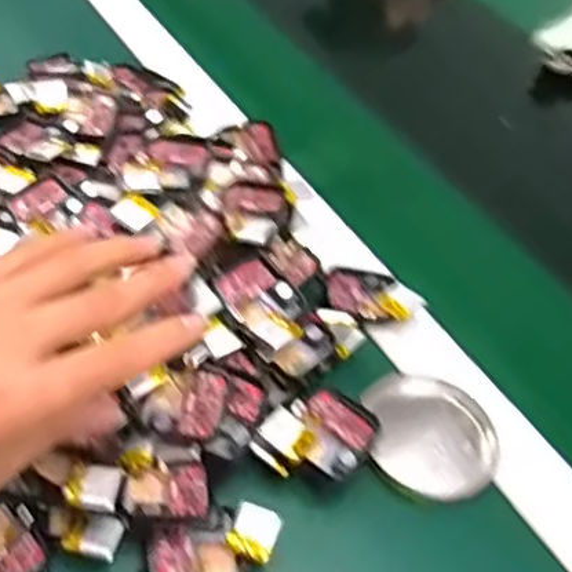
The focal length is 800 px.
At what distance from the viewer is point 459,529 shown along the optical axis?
1.271 feet

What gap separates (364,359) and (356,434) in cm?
5.6

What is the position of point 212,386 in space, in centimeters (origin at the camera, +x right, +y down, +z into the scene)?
(-3.6, 4.6, 37.8)

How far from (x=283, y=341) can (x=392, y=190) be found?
0.206 metres

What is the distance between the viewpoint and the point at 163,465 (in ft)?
1.232

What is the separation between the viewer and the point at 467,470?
40.6 centimetres

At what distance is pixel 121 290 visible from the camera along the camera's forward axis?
331 mm

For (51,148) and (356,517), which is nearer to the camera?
(356,517)

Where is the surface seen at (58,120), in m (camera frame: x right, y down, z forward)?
(-0.147, -0.107, 0.493)

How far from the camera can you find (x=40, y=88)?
1.634 feet

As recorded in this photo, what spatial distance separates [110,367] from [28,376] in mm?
33

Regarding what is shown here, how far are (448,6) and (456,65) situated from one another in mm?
110

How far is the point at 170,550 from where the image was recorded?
355 mm

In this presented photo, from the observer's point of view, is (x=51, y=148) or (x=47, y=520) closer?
(x=47, y=520)

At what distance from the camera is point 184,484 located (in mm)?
366

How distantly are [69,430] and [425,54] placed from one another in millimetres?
1326

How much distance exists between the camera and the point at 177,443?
1.215 ft

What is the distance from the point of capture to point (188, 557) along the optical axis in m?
0.356

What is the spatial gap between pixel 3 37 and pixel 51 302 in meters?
0.487

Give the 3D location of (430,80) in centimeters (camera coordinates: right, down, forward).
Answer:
(26.2, -38.3, 149.6)
